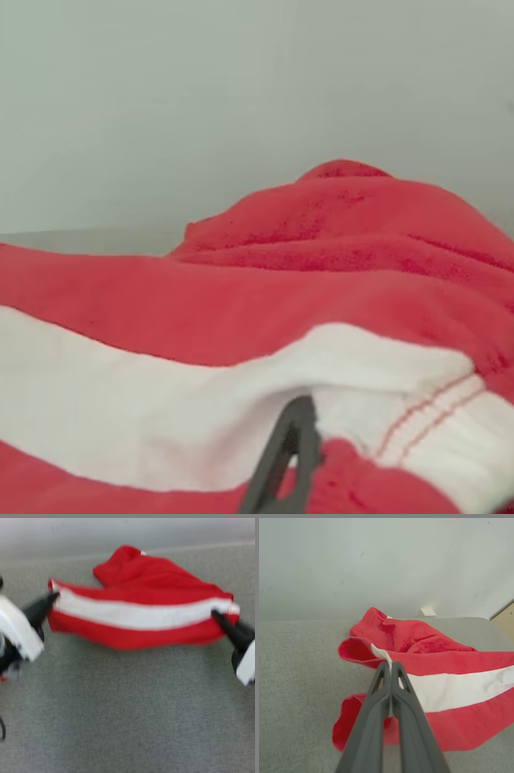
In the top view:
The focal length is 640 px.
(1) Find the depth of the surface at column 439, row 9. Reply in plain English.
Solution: From where the picture was taken, the surface at column 439, row 9 is about 17.8in away.
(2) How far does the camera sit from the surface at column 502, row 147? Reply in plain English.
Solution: The camera depth at the surface at column 502, row 147 is 20.4in.
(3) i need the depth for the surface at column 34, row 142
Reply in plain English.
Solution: The camera depth at the surface at column 34, row 142 is 29.8in.
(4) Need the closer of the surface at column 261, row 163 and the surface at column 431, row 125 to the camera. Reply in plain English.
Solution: Of the surface at column 261, row 163 and the surface at column 431, row 125, the one in front from the camera's view is the surface at column 431, row 125.
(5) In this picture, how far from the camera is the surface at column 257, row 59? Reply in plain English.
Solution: The distance between the lens and the surface at column 257, row 59 is 21.6in.
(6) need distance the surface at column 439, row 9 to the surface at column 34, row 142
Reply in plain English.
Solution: Going straight from the surface at column 439, row 9 to the surface at column 34, row 142 covers 18.9in.
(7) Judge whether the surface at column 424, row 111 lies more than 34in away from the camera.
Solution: No
